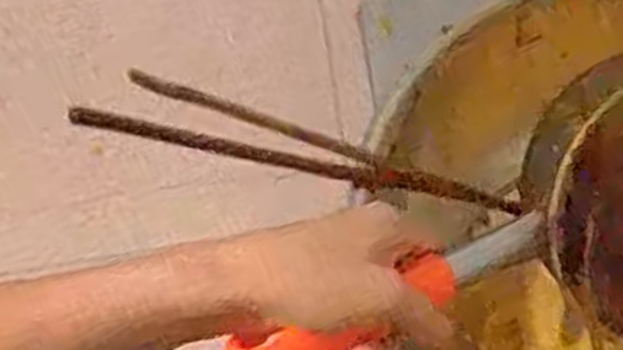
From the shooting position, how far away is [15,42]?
1.74 meters

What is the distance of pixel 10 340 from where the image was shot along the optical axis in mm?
399

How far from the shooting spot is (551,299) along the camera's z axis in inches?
27.44

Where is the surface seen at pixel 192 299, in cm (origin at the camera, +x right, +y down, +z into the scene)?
(-4.6, 5.0, 40.0)

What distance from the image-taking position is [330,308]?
0.41m

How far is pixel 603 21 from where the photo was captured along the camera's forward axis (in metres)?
0.67

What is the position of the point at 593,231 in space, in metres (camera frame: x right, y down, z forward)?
(0.173, 0.034, 0.585)

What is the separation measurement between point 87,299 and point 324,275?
0.09 meters

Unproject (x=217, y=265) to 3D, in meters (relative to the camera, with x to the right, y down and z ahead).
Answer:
(-0.037, 0.037, 0.406)

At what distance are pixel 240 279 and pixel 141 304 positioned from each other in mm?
39

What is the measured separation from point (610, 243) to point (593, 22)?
0.17 m

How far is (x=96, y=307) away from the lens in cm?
40.1

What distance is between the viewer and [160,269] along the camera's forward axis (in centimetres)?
40.6

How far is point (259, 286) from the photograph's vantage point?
405 millimetres

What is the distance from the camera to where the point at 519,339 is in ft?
2.27
